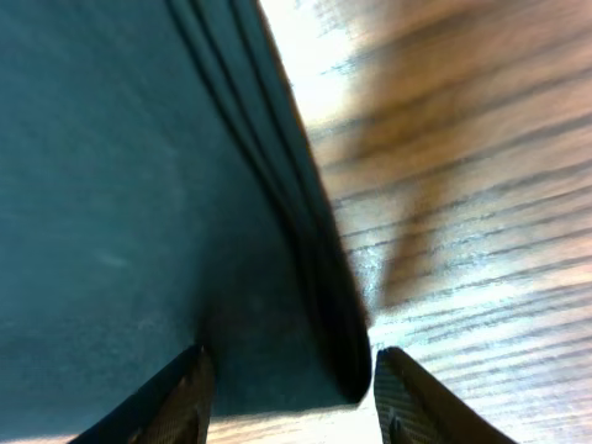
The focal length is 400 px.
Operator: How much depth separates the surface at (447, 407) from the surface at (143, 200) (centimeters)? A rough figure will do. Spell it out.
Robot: Four centimetres
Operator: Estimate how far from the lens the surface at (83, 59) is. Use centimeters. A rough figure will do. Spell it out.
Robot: Eight centimetres
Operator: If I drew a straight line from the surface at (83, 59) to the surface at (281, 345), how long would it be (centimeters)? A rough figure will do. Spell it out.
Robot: Nine centimetres
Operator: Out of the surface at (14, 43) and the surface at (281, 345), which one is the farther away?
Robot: The surface at (281, 345)
